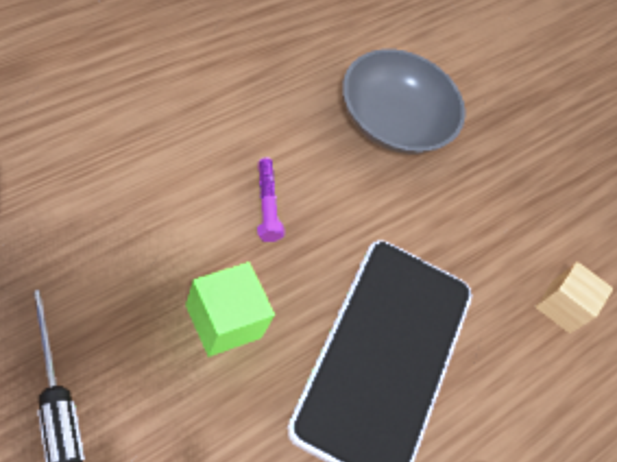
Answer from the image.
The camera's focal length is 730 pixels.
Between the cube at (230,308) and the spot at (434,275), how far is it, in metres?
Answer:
0.153 m
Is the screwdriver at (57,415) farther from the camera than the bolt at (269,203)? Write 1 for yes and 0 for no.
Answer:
0
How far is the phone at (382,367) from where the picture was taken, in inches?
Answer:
17.8 in
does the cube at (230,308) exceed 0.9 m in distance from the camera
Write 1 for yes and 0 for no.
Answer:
0
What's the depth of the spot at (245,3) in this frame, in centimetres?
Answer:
58.6 cm
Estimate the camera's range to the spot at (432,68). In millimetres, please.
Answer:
569 mm
